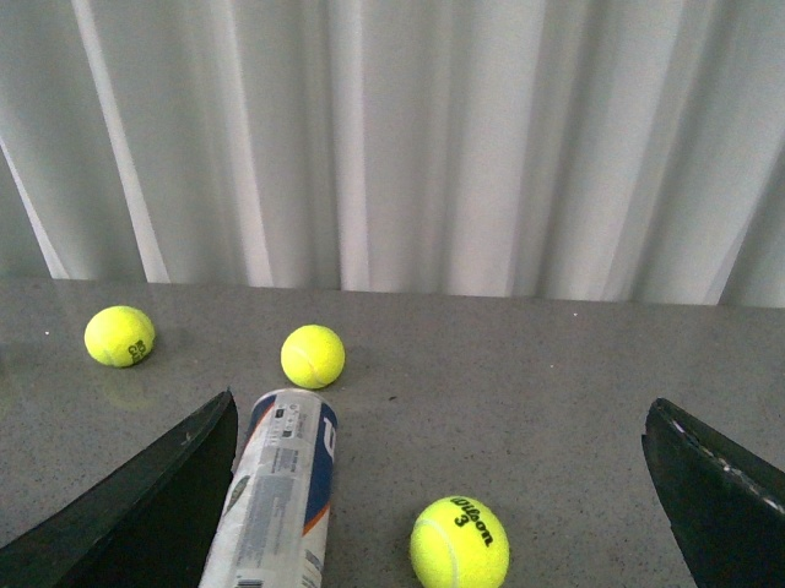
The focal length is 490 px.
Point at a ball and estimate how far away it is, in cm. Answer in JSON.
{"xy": [460, 542], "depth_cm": 30.9}
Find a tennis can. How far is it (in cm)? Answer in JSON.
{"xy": [280, 500], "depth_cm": 30.9}
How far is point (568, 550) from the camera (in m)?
0.366
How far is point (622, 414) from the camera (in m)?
0.501
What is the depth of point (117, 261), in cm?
73.2
